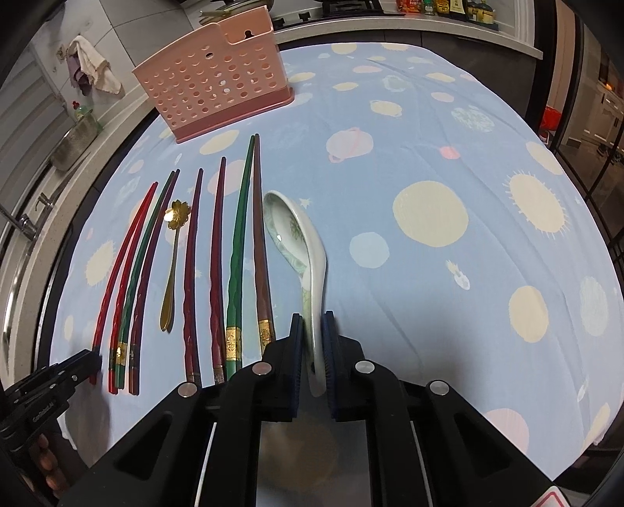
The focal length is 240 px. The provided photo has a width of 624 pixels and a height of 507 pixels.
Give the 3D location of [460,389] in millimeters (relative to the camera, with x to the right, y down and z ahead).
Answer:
(73, 63, 92)

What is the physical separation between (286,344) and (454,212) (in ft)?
0.434

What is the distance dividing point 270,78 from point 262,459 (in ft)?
1.165

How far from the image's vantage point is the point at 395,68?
27.6 cm

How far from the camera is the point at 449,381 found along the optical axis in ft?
0.312

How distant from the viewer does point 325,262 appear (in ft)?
0.460

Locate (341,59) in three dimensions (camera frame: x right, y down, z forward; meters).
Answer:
(0.052, -0.377, 0.330)

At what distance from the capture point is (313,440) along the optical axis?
9.6 cm

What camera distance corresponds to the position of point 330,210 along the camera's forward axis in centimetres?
15.9

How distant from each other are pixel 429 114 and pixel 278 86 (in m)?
0.183

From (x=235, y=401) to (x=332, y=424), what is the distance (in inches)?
2.59

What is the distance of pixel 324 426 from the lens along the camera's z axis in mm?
99

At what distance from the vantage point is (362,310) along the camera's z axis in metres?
0.124

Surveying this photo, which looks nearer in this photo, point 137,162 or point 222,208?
point 222,208

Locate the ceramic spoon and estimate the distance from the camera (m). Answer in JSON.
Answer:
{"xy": [300, 250], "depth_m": 0.146}

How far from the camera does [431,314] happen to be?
0.374ft

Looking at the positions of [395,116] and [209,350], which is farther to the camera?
[395,116]

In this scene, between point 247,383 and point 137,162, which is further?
point 137,162
